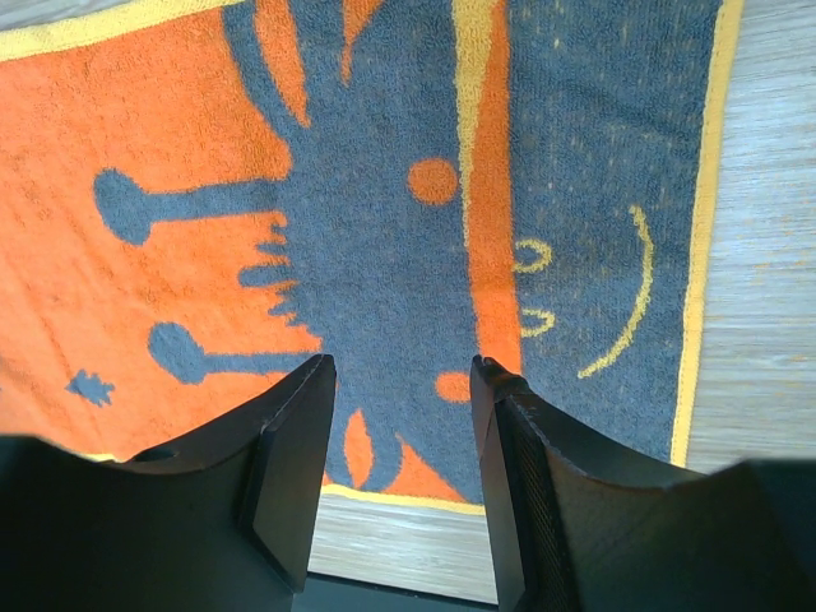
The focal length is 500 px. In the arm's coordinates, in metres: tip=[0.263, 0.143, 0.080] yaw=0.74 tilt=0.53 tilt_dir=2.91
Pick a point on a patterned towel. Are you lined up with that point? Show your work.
Patterned towel: pixel (403, 188)
Where the gripper would land: (453, 284)
Gap right in the image ≈ -0.021 m
Gap up in the image ≈ 0.038 m
Image right, in the arm's axes = (cos(yaw), sin(yaw)) = (cos(0.74), sin(0.74)) = (0.738, 0.674)
Image up, in the arm's axes = (-sin(yaw), cos(yaw)) = (-0.674, 0.738)
Move = gap right × image right + gap up × image up = -0.021 × (0.738, 0.674) + 0.038 × (-0.674, 0.738) = (-0.041, 0.014) m
Goal = tip + move = (0.263, 0.143) + (-0.041, 0.014) = (0.222, 0.157) m
Distance to move = √((-0.041)² + 0.014²) = 0.043 m
Lined up (within 0.02 m)? 0.043 ≥ 0.02, so no
